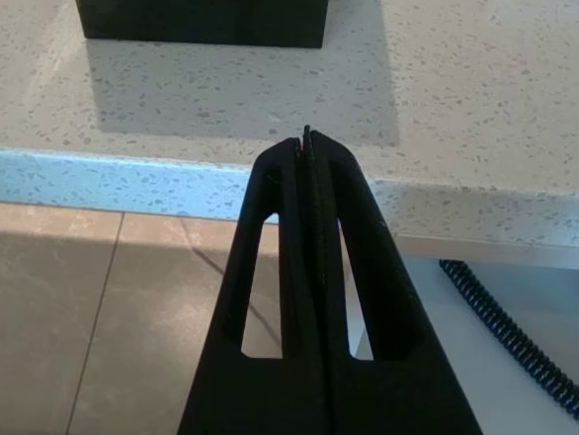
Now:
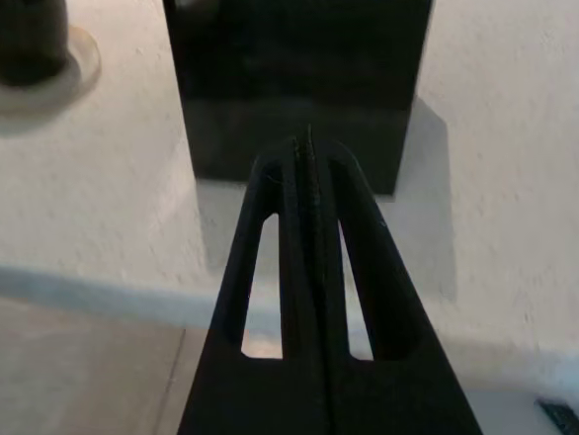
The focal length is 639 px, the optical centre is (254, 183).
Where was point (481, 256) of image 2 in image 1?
[425, 103]
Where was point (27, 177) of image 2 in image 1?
out of view
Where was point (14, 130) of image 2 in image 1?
out of view
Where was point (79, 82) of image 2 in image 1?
out of view
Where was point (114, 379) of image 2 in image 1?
[28, 344]
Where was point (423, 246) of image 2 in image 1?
[358, 94]
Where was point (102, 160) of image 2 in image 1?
out of view
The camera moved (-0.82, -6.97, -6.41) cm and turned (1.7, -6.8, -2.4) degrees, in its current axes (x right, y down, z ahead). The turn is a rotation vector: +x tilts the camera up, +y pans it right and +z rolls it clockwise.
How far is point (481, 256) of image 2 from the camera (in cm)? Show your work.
In image 1: (425, 103)
Lens distortion: small
With the camera's turn undone = (425, 103) rotated by (-1.7, 6.8, 2.4) degrees = (512, 128)
Shift in y = 128 - 256 = -128 px
Pixels from centre = 128 - 183 = -55 px
Depth = (focal length * move down - pixels from centre * move ahead) / shift = (639 * (-6.97) - (-55) * (-6.41)) / (-128) = (-4453.83 - 352.55) / (-128) = -4806.38 / (-128) = 37.5 cm
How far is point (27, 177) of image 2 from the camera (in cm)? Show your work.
In image 1: out of view, so can't triangulate
Estimated depth: about 43.6 cm
